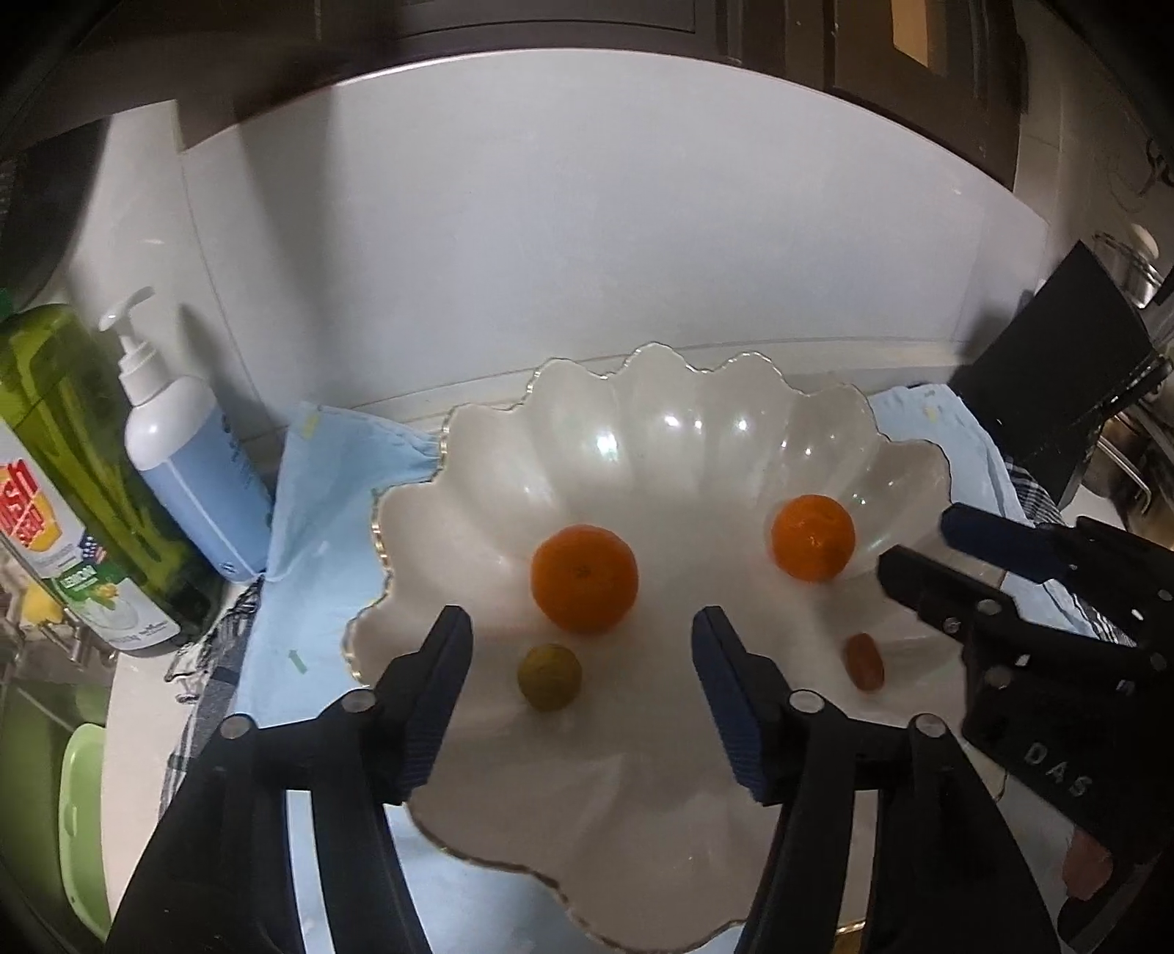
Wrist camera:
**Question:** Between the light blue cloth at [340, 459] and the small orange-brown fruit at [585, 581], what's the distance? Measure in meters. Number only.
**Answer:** 0.158

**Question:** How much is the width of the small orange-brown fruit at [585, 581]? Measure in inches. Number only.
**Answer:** 1.8

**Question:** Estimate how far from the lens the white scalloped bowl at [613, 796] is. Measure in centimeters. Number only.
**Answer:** 13.9

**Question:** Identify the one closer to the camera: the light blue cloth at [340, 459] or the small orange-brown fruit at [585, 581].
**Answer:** small orange-brown fruit

